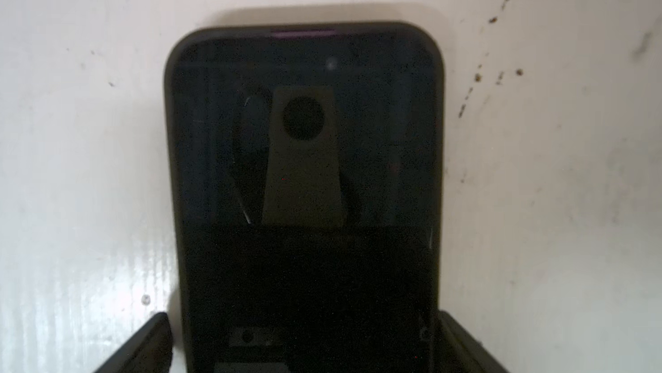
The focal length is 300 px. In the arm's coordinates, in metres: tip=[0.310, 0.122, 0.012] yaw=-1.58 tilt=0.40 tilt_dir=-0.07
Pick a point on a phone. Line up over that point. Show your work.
Phone: at (306, 110)
Going straight down, the gripper lands at: (297, 330)
Gap right in the picture: about 0.002 m
Gap up in the picture: about 0.063 m
Picture right, in the arm's axes = (cos(yaw), sin(yaw)) = (cos(-1.58), sin(-1.58)) = (-0.009, -1.000)
Picture up, in the arm's axes = (-sin(yaw), cos(yaw)) = (1.000, -0.009)
Move = gap right * picture right + gap up * picture up = 0.002 * (-0.009, -1.000) + 0.063 * (1.000, -0.009) = (0.063, -0.003) m
Goal = tip + move = (0.310, 0.122) + (0.063, -0.003) = (0.373, 0.119) m
Distance to move = sqrt(0.063^2 + (-0.003)^2) = 0.063 m
Already lined up (within 0.02 m)? 0.063 >= 0.02, so no
